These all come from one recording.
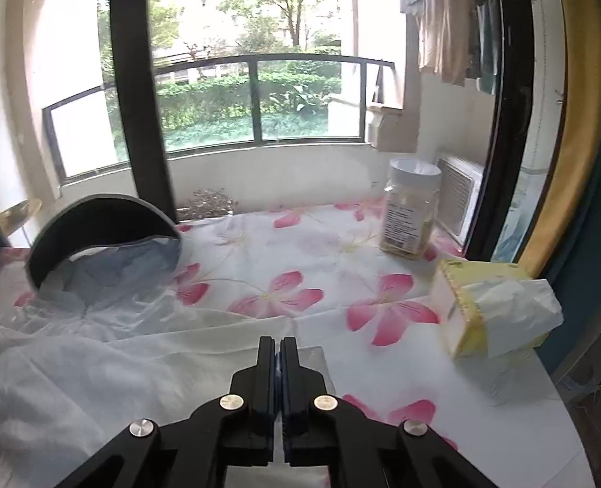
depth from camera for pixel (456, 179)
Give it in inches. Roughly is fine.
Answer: 70 inches
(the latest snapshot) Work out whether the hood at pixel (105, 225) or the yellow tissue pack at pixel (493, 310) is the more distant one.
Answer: The hood
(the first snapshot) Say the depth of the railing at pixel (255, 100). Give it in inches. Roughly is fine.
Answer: 68 inches
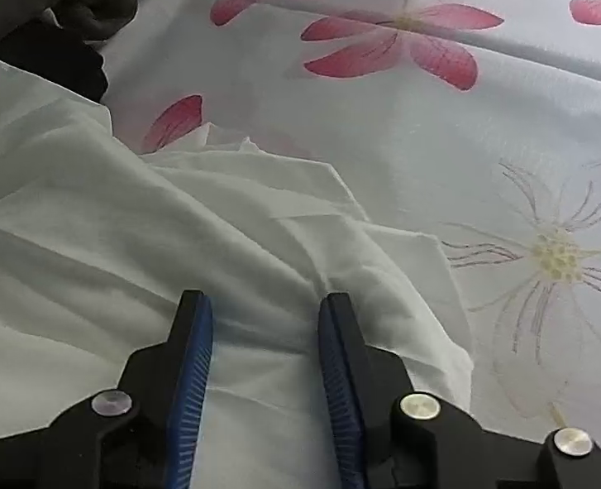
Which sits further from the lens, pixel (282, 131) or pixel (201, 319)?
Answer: Pixel (282, 131)
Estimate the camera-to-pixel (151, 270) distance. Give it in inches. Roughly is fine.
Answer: 5 inches
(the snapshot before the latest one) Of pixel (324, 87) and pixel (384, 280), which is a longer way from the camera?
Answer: Pixel (324, 87)
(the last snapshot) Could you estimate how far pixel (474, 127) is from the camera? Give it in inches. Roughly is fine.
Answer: 8 inches
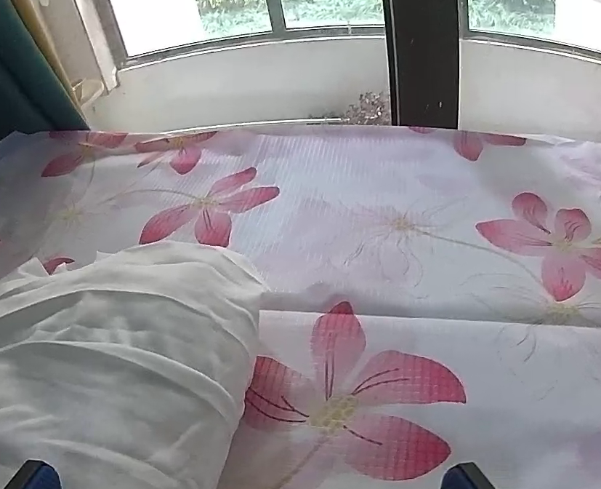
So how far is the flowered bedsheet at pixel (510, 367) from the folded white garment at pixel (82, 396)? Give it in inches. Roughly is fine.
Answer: 7 inches
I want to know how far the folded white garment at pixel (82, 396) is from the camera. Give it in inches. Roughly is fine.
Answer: 5 inches
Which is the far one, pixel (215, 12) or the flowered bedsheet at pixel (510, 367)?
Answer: Pixel (215, 12)
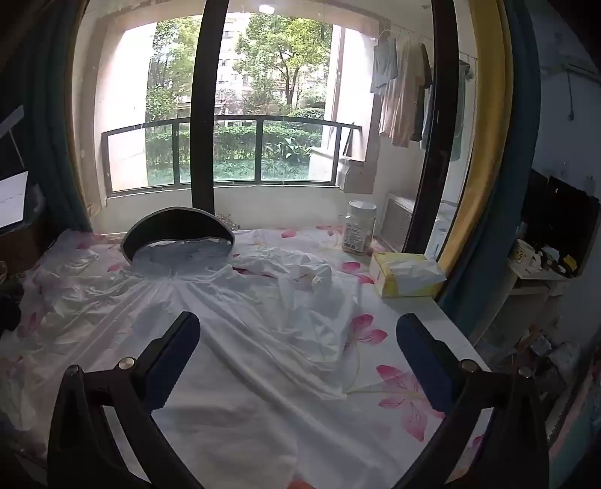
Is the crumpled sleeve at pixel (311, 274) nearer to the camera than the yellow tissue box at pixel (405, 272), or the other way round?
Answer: The yellow tissue box
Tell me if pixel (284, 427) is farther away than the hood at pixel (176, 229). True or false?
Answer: False
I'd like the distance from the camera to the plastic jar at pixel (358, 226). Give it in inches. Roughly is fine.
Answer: 20 inches
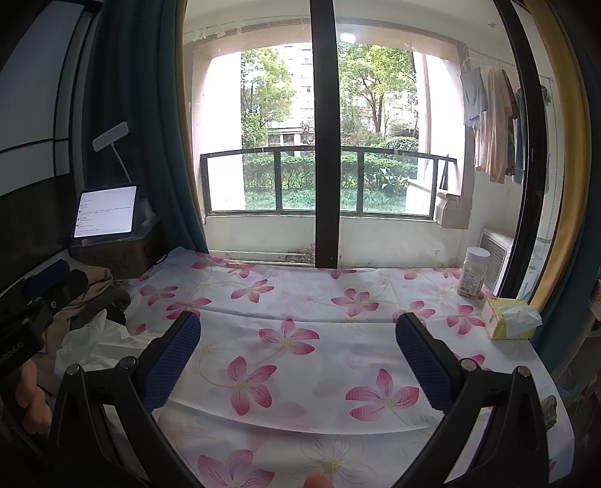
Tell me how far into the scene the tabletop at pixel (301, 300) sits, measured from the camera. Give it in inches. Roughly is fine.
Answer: 20 inches
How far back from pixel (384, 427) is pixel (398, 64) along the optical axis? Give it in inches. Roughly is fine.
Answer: 55 inches
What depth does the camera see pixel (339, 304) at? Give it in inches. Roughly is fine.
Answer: 20 inches
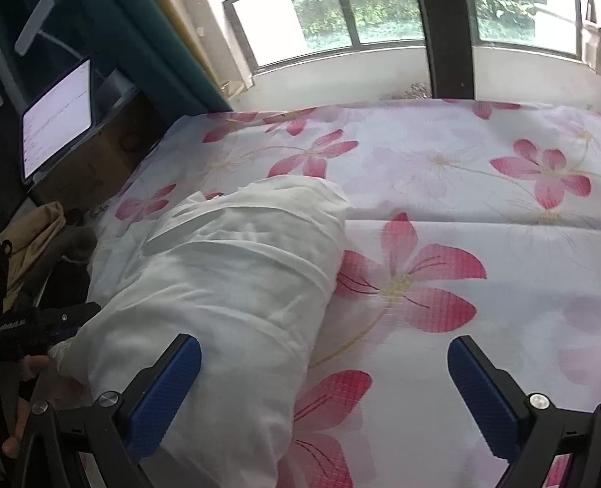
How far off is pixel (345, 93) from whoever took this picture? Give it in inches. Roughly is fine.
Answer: 68 inches
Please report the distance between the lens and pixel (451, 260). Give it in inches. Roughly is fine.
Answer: 7 inches
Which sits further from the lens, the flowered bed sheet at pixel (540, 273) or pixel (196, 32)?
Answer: Pixel (196, 32)
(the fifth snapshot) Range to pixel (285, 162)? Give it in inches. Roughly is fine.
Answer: 81 inches
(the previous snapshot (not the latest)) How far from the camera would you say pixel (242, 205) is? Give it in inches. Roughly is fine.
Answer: 89 inches
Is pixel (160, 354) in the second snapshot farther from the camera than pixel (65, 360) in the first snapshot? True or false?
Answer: False
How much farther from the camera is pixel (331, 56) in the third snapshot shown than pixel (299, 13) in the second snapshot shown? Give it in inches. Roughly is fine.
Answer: 58 inches
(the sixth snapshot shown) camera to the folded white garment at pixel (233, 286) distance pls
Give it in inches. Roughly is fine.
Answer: 6 inches
